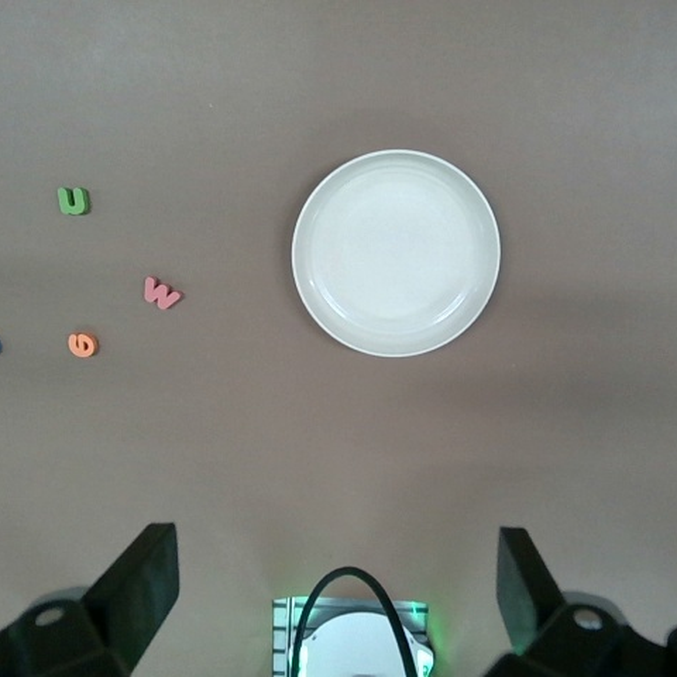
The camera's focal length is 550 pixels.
Could you tell me the width of the plate at x=395, y=254? No need to be exact. 0.20 m
